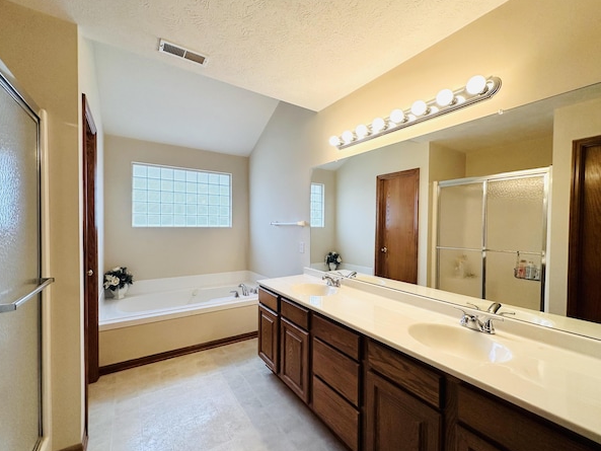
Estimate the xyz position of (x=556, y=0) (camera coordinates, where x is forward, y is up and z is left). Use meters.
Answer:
(1.12, 0.95, -1.09)

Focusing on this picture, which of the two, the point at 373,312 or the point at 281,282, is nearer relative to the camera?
the point at 373,312

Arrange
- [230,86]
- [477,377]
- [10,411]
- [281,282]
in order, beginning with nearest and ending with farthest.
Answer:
[477,377] < [10,411] < [281,282] < [230,86]

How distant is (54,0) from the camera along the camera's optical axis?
1339 millimetres

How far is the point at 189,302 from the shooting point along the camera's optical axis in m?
3.56

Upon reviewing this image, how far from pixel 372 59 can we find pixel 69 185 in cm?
202

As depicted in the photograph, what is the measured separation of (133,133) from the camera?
3.31 metres

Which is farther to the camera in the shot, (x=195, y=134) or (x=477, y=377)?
(x=195, y=134)

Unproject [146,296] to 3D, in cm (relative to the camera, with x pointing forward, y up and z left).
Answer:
(331, -91, 196)

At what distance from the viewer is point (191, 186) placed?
3.88 m

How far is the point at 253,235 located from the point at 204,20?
114 inches

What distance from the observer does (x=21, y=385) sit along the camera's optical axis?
1196 millimetres

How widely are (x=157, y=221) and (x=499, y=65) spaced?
3.85 metres

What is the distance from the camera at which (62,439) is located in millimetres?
1457

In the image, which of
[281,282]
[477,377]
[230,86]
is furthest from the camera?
[230,86]

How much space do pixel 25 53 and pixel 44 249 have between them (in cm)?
104

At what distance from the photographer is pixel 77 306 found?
4.90ft

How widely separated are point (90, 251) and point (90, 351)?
0.82 metres

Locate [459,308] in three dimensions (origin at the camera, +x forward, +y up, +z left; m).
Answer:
(1.38, -0.44, -0.85)

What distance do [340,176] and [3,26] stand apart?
86.4 inches

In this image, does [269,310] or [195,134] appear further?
[195,134]

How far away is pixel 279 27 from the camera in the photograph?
1.51 m

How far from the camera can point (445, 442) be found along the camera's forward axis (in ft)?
3.18
